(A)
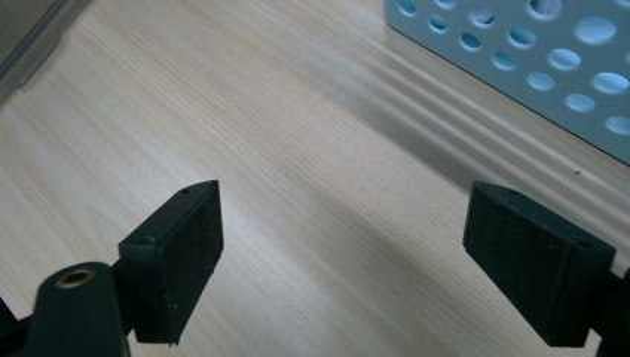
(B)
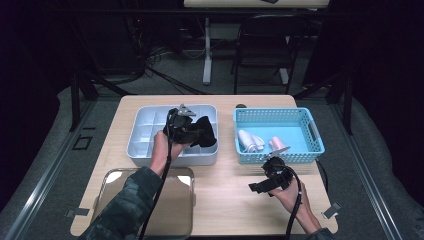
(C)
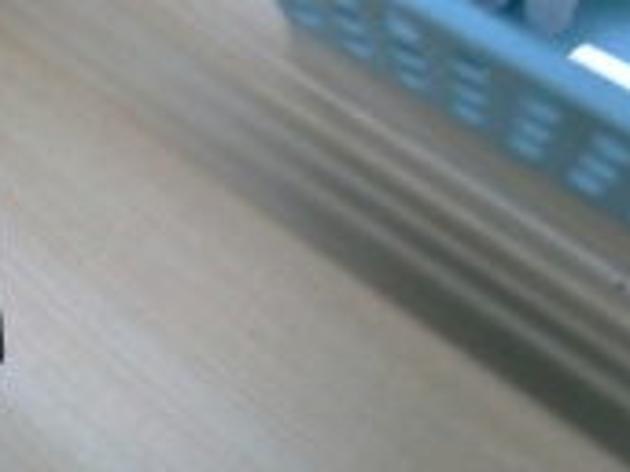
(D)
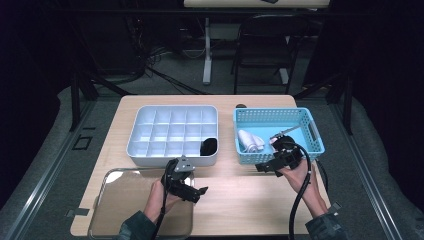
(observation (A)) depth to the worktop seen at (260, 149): 6.3 in.
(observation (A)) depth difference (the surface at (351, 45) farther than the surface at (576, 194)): 1.2 in.
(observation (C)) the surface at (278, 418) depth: 7.9 in.
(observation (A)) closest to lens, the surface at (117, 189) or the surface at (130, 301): The surface at (130, 301).
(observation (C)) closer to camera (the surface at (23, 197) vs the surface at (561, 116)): The surface at (561, 116).
